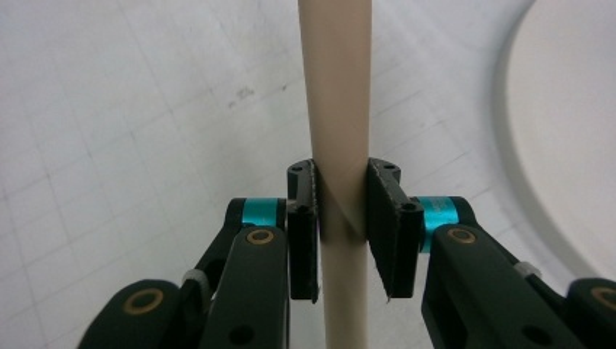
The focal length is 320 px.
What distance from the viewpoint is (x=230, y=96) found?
165 millimetres

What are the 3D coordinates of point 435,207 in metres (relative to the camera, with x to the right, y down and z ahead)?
(0.032, 0.008, 0.079)

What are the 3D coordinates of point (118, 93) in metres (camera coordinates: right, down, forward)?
(-0.103, -0.044, 0.171)

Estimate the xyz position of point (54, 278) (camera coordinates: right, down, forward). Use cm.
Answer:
(-11.8, 4.9, 14.6)

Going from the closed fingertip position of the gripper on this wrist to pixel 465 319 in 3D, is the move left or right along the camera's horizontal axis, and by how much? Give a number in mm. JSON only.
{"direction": "right", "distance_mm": 19}

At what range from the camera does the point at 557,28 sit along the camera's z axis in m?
0.157

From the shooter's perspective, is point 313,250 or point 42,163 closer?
point 313,250

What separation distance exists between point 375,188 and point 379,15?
0.128m

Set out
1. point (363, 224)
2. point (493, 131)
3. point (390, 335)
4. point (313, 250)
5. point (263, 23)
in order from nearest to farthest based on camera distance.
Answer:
point (313, 250), point (363, 224), point (390, 335), point (493, 131), point (263, 23)

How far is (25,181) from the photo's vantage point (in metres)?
0.161

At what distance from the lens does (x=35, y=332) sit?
140 mm

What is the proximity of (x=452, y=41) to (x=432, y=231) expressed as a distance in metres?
0.135

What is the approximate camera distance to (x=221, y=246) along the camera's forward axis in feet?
0.246

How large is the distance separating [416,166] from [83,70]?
189mm

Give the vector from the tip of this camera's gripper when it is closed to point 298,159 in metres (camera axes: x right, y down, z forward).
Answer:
(-0.013, -0.014, 0.040)

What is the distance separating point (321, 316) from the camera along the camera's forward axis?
13.8 cm

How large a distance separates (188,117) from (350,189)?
10.8 centimetres

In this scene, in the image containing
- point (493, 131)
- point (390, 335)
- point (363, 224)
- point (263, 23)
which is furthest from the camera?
point (263, 23)

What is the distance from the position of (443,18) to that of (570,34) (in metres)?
0.060

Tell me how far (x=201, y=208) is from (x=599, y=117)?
190 mm

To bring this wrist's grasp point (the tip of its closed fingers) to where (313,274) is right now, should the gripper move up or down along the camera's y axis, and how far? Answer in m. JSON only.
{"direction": "down", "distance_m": 0.018}

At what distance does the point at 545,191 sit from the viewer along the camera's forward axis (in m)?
0.136

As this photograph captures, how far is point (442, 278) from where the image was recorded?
6.5 centimetres

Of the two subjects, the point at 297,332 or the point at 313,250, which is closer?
the point at 313,250

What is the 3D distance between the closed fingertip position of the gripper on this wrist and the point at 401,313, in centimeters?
6.7

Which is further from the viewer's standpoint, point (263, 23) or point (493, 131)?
point (263, 23)

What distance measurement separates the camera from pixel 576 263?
132 mm
